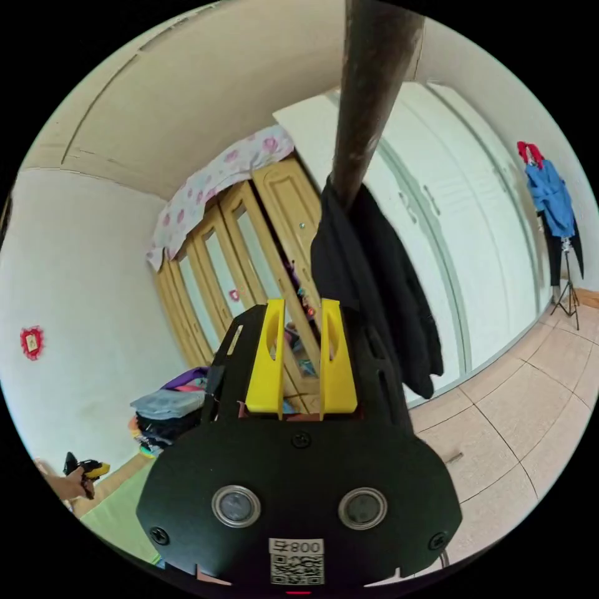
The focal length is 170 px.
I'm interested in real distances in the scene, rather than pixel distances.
Estimate the distance that separates pixel <249, 268> and pixel <276, 152>. Answer in a sentence. Answer: They're about 0.854 metres apart.
Estimate the camera's range to pixel <276, 152>. Answer in a sentence. Answer: It's about 0.946 metres away.
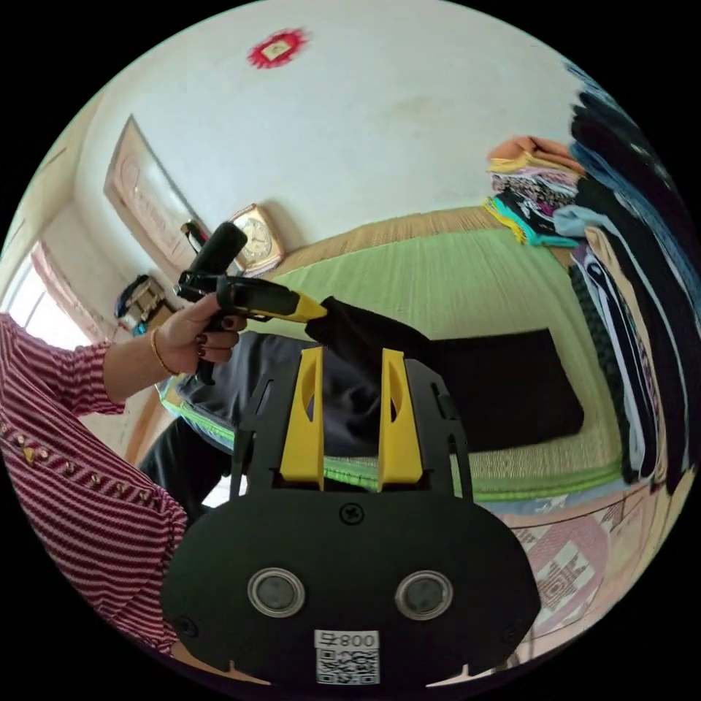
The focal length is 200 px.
Estimate the distance that separates pixel <493, 204> and pixel <496, 269>. Answer in a sentence. Answer: They're about 0.460 metres apart.
Estimate the camera's range to pixel <470, 227>. Answer in a sentence. Answer: It's about 0.592 metres away.
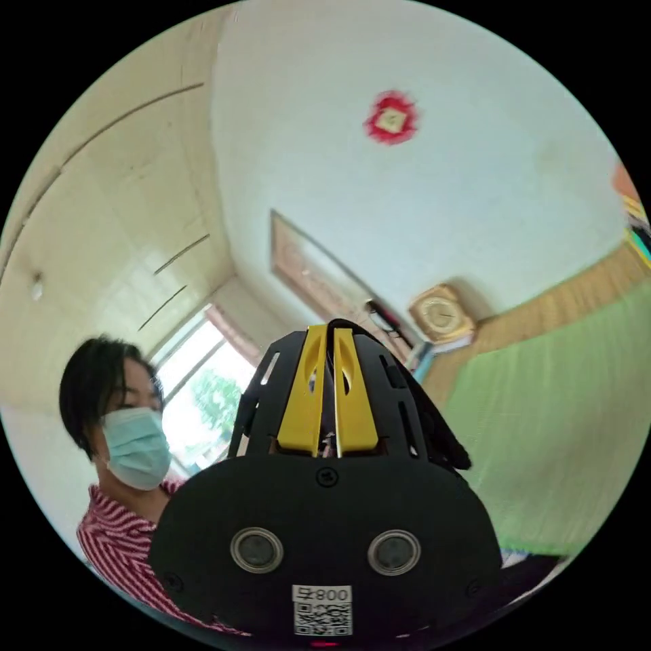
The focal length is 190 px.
Estimate the distance that separates pixel <493, 397> and pixel <232, 399>. Answer in a sentence. Answer: They're about 3.381 metres apart.
Estimate the camera's range to pixel <232, 399>. Answer in a sentence. Answer: It's about 2.868 metres away.
